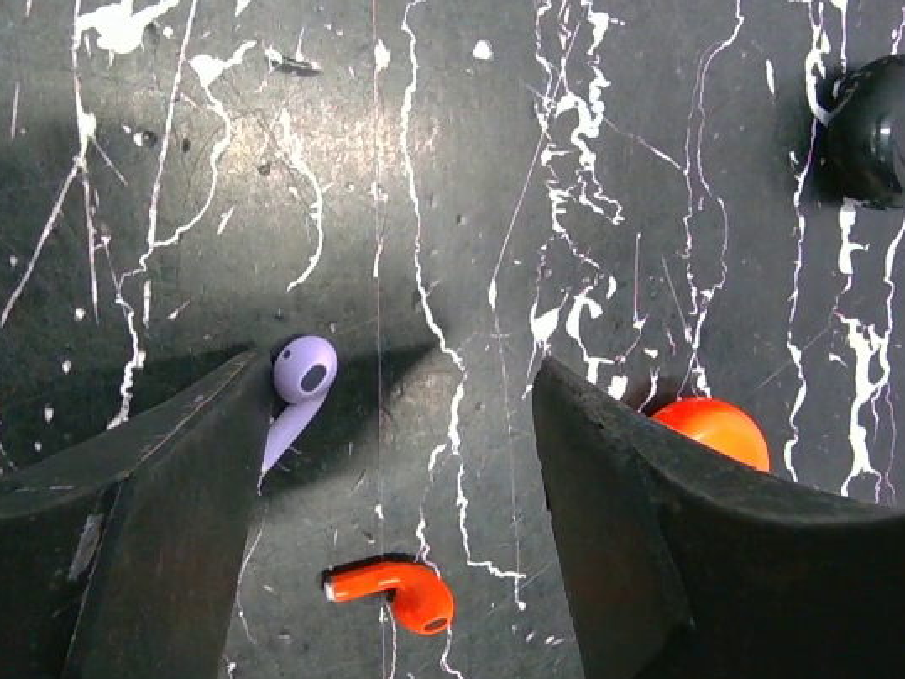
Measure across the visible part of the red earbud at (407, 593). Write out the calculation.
Actual size ~ 3.0 cm
Edges: (342, 570), (454, 611)
Apparent size = sqrt((454 - 342)**2 + (611 - 570)**2) = 119 px
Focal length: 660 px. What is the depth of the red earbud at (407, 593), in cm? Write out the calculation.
Distance from the camera = focal length * actual size / apparent size = 660 * 3.0 / 119 = 16.6 cm
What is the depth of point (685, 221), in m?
0.20
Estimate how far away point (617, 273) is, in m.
0.19
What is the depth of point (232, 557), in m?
0.12
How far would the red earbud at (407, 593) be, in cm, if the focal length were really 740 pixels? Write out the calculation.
Distance from the camera = focal length * actual size / apparent size = 740 * 3.0 / 119 = 18.7 cm
